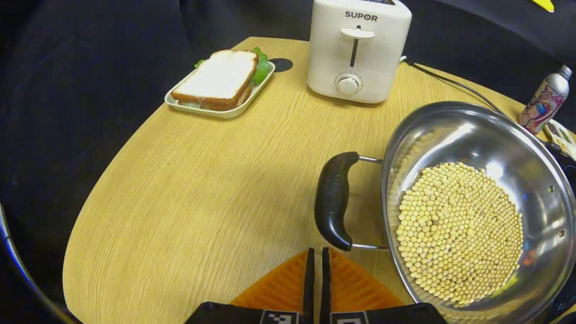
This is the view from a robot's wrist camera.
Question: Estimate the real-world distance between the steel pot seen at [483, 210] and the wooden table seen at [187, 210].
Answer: 32.4 cm

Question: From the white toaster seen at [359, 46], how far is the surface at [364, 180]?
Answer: 17.5 cm

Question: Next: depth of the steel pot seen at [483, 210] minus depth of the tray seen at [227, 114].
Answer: -9.6 cm

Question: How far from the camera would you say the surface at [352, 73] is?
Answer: 25.2 cm

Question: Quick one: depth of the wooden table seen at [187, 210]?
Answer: 21.2 cm

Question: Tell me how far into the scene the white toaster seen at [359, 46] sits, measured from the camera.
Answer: 21.9 cm

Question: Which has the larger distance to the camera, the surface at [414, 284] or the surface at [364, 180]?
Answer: the surface at [364, 180]

